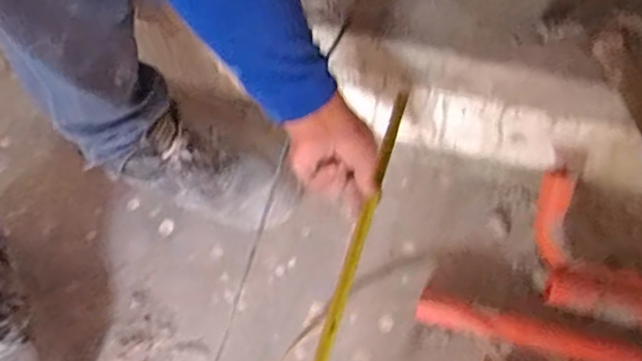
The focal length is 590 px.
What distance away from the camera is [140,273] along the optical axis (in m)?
0.78

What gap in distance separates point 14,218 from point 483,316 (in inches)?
25.53

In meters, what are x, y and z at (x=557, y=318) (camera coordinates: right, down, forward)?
(0.283, 0.165, 0.710)

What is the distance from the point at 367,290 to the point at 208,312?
20.3 centimetres

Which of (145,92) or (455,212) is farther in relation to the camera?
(455,212)

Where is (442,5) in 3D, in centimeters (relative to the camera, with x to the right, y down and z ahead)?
(13.9, -19.9, 67.7)

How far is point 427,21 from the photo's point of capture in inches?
25.99

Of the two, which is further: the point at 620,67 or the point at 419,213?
the point at 419,213

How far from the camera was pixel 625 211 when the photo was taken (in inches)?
29.92

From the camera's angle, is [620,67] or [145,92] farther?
[145,92]

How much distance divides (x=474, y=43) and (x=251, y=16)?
29.4 centimetres

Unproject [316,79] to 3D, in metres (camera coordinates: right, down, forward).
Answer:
(-0.004, -0.089, 0.524)

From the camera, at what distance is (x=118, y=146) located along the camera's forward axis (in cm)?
72.5

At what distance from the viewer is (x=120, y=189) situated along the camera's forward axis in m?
0.82

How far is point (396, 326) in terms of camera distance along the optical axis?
28.68 inches

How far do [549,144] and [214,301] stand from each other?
466mm

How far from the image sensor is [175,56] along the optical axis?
0.81 metres

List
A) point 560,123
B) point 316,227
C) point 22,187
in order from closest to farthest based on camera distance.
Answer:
point 560,123 < point 316,227 < point 22,187

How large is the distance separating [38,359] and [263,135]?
1.326ft

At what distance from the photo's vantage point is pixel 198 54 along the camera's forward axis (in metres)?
0.79

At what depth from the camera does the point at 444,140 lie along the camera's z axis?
2.607 ft

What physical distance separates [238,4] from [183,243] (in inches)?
16.92

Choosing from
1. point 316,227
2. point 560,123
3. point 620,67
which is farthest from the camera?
point 316,227
